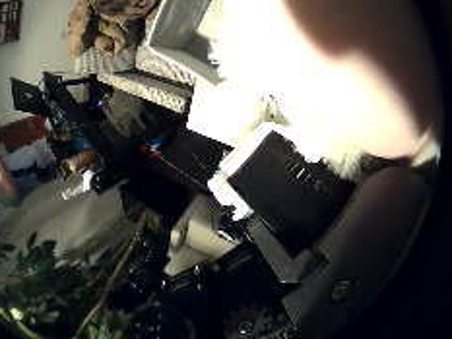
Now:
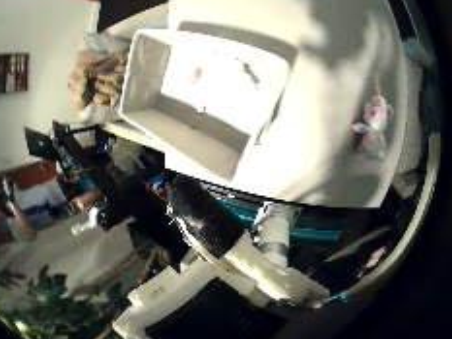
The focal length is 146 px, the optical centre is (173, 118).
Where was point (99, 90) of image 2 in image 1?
[103, 32]
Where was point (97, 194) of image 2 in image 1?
[93, 155]
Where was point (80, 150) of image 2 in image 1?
[74, 104]
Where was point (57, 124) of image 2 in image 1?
[48, 75]
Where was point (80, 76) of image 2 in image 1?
[81, 16]
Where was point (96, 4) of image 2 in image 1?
out of view
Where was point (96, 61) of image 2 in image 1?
out of view
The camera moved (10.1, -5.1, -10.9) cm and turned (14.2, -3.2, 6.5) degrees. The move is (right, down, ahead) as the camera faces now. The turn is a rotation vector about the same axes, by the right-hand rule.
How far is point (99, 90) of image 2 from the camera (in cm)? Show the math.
Match in image 1: (103, 32)
Lens distortion: too large to triangulate
Depth by eye ≈ 88.1 cm
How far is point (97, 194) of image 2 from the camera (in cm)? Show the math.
Match in image 1: (93, 155)
Lens distortion: too large to triangulate
Depth by eye ≈ 70.9 cm
